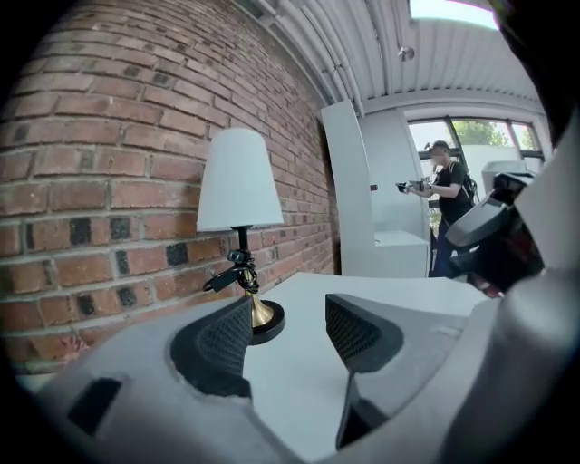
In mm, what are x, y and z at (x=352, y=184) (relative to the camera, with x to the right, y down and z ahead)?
(441, -325, 891)

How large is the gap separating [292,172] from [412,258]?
0.912 metres

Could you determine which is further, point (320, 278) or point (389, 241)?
point (389, 241)

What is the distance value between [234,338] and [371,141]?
8.676 ft

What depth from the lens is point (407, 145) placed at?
150.4 centimetres

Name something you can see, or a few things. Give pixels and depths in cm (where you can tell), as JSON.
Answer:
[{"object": "person", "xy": [449, 190]}, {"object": "lamp", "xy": [240, 180], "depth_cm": 19.4}]

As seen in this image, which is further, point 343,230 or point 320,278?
point 343,230

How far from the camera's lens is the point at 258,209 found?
0.672ft

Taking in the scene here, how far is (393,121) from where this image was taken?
5.062ft

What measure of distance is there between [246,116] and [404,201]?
2.194m

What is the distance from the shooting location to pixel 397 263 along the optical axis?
2.511ft

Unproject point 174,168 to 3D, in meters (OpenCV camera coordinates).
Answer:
(-0.240, -0.130, 0.220)

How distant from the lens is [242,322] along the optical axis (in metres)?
0.082

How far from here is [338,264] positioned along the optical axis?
1.154m

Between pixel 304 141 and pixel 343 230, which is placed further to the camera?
pixel 343 230

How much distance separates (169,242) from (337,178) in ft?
3.339

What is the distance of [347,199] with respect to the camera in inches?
36.32

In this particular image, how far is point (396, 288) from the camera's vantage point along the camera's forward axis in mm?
322
